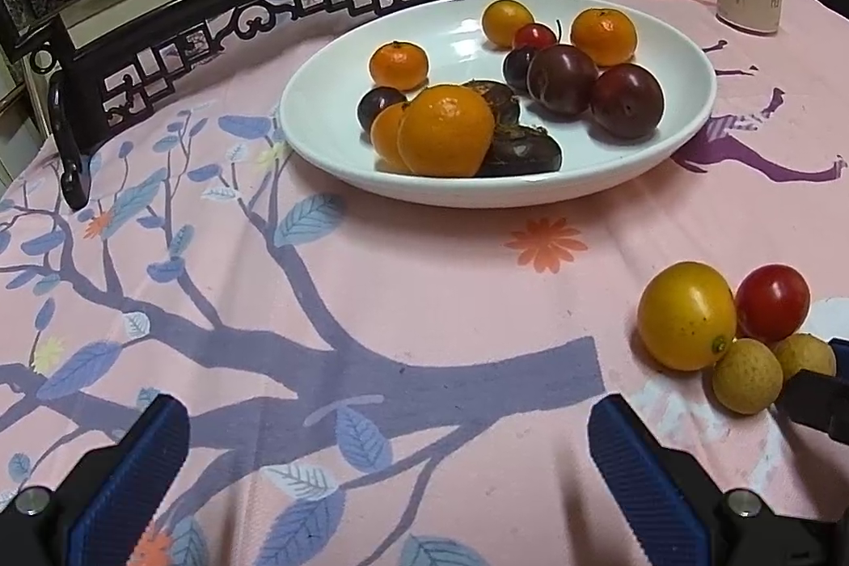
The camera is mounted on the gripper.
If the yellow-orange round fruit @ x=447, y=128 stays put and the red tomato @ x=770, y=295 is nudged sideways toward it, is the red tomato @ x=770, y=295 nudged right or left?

left

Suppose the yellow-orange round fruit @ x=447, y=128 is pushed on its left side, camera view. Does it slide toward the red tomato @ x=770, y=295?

yes

